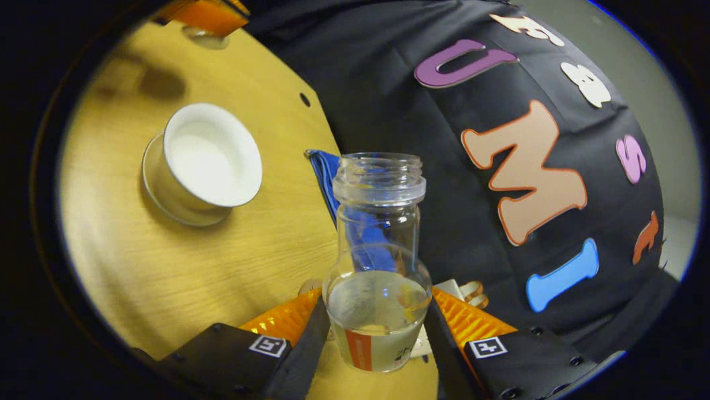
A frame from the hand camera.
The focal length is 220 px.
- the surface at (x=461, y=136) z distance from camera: 50.5 centimetres
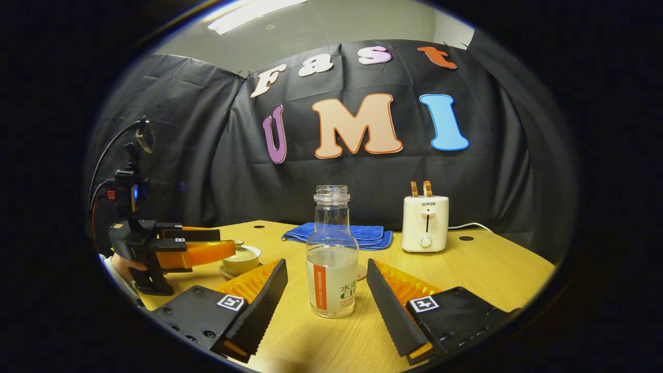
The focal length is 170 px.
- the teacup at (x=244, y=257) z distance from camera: 26.1 centimetres
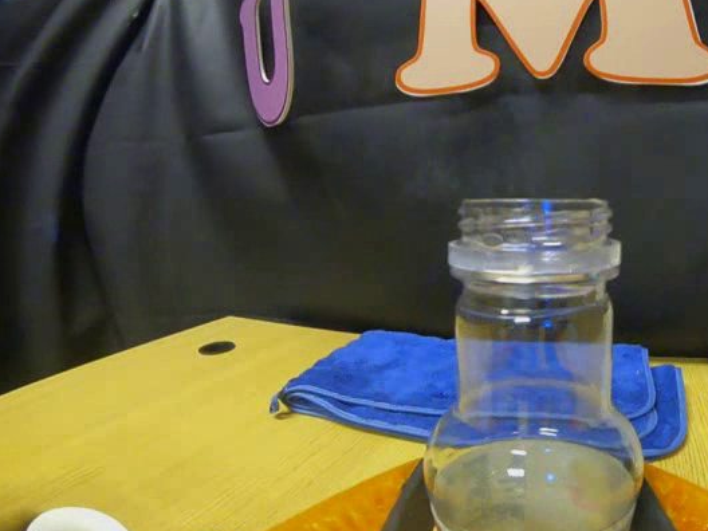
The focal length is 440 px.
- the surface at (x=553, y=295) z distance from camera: 7.5 centimetres
